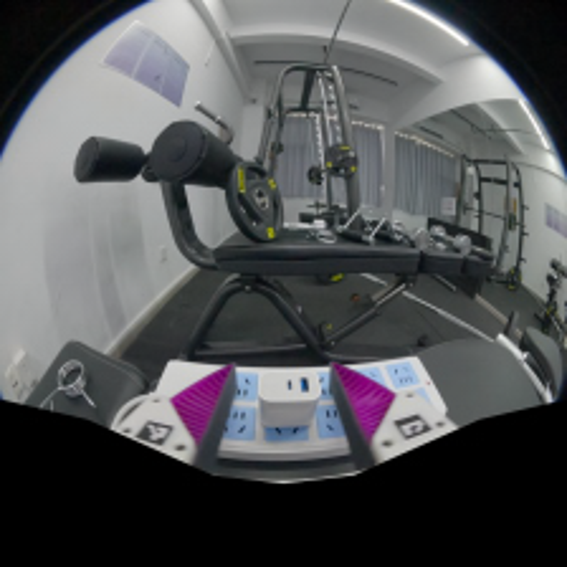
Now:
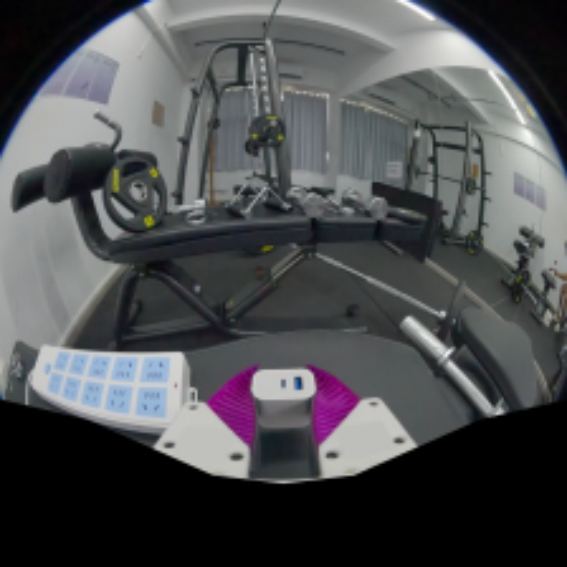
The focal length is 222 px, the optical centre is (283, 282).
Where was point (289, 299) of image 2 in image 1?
[365, 328]
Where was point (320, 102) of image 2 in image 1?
[375, 134]
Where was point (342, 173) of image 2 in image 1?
[396, 207]
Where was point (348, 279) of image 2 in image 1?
[414, 312]
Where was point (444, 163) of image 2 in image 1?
[487, 198]
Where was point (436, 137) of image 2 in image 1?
[481, 172]
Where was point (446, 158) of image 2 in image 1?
[490, 193]
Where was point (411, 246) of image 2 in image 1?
[464, 283]
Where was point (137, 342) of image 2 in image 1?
[214, 358]
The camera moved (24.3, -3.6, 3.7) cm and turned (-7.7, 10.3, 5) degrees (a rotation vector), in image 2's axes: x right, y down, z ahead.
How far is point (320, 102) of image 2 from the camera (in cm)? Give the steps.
Same point in image 1: (375, 134)
Lens distortion: too large to triangulate
Estimated depth ≈ 330.9 cm
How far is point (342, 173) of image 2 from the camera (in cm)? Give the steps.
Same point in image 1: (396, 207)
Lens distortion: too large to triangulate
Estimated depth ≈ 420.1 cm
